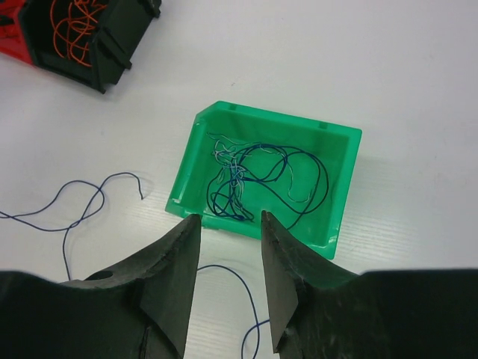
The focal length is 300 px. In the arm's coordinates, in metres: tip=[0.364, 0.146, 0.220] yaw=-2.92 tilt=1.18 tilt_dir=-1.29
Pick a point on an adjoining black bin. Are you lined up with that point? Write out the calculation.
Adjoining black bin: pixel (123, 22)
Going straight down, the gripper lands at: (264, 249)
Offset right in the image ≈ -0.162 m
Offset up in the image ≈ 0.281 m
Image right, in the arm's axes = (cos(yaw), sin(yaw)) = (cos(-2.92), sin(-2.92)) = (-0.976, -0.220)
Image up, in the arm's axes = (-sin(yaw), cos(yaw)) = (0.220, -0.976)
Move = offset right · image right + offset up · image up = -0.162 · (-0.976, -0.220) + 0.281 · (0.220, -0.976) = (0.220, -0.239) m
New position = tip + move = (0.364, 0.146) + (0.220, -0.239) = (0.584, -0.093) m
Distance to move = √(0.220² + (-0.239)²) = 0.325 m
Lined up (within 0.02 m)? 0.325 ≥ 0.02, so no
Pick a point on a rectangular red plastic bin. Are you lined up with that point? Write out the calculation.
Rectangular red plastic bin: pixel (13, 45)
Going straight down, the gripper lands at: (264, 249)
Offset right in the image ≈ -0.329 m
Offset up in the image ≈ 0.277 m
Image right, in the arm's axes = (cos(yaw), sin(yaw)) = (cos(-2.92), sin(-2.92)) = (-0.976, -0.220)
Image up, in the arm's axes = (-sin(yaw), cos(yaw)) = (0.220, -0.976)
Move = offset right · image right + offset up · image up = -0.329 · (-0.976, -0.220) + 0.277 · (0.220, -0.976) = (0.382, -0.198) m
New position = tip + move = (0.364, 0.146) + (0.382, -0.198) = (0.746, -0.052) m
Distance to move = √(0.382² + (-0.198)²) = 0.430 m
Lined up (within 0.02 m)? 0.430 ≥ 0.02, so no
